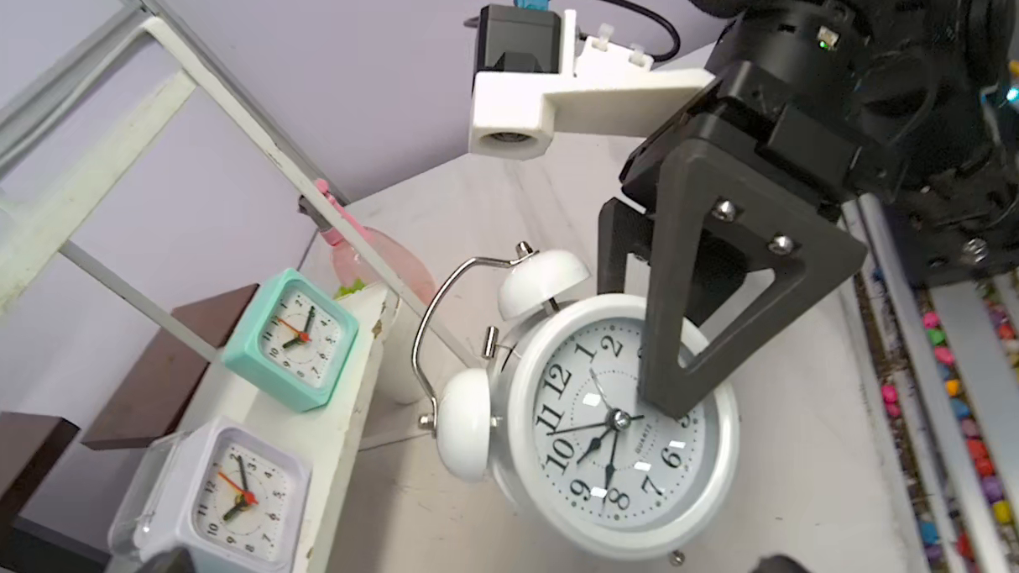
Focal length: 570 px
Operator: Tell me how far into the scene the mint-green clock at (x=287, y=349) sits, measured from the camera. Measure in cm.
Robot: 33.3
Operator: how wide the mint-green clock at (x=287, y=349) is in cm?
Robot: 6.5
